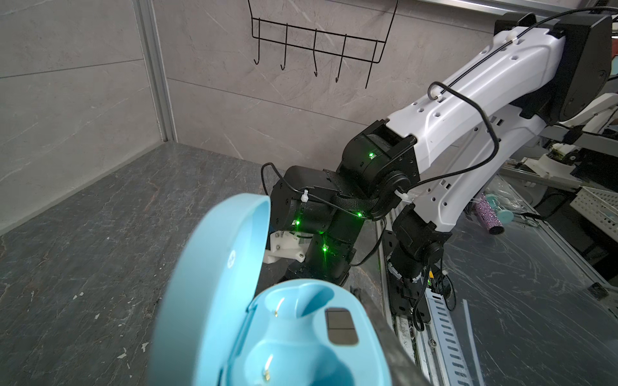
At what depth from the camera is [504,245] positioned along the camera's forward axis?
0.589m

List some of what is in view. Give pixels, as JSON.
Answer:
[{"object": "open blue charging case", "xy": [301, 334]}]

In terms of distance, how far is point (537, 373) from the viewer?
1.160 feet

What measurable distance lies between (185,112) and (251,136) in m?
0.237

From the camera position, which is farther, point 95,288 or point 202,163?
point 202,163

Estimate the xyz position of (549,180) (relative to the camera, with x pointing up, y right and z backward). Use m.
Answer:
(0.006, 1.054, -0.939)

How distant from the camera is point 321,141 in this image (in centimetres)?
69.7

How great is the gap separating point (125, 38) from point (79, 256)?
514 mm

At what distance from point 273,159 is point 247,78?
0.250 metres

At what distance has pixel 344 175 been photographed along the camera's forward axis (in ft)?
0.916

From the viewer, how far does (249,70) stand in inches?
24.69

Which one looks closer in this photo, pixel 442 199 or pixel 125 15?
pixel 442 199

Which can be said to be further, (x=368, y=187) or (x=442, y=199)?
(x=442, y=199)

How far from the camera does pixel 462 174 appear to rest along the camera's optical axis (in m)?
0.331

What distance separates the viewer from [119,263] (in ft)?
1.261

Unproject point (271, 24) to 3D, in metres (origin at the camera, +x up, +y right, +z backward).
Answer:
(0.381, -0.096, -0.556)

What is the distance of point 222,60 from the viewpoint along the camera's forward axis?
628 mm

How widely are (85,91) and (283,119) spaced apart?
0.479 meters
